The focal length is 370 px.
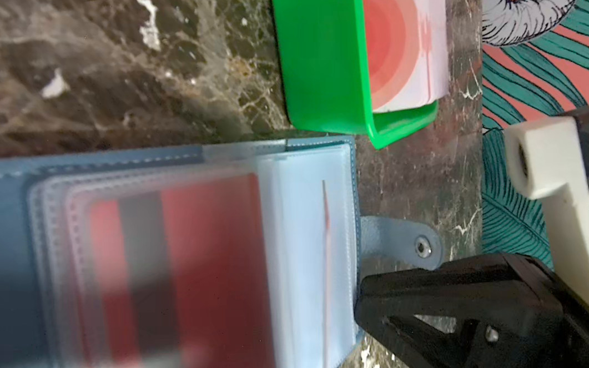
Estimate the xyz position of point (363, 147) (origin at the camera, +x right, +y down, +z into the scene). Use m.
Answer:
(0.040, -0.019, 0.213)

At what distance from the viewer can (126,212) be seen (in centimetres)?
8.6

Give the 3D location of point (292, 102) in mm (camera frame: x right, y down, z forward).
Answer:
(0, -29, 148)

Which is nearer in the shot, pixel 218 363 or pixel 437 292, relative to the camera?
pixel 218 363

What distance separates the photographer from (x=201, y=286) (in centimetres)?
10.3

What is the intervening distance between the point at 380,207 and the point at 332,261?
0.266 ft

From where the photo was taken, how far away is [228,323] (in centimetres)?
11.1

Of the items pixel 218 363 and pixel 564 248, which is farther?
pixel 564 248

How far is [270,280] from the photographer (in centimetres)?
12.8

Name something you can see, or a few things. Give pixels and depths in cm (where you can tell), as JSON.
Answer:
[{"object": "stored card", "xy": [203, 285], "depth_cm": 10.3}, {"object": "clear sleeves", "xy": [302, 256]}]

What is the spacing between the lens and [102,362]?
0.267ft

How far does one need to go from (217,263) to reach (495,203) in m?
0.646

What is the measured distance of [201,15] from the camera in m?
0.119

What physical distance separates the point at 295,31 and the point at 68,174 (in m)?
0.091

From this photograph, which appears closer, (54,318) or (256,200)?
(54,318)

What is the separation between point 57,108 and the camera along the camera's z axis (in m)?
0.085

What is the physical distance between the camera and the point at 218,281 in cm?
10.8
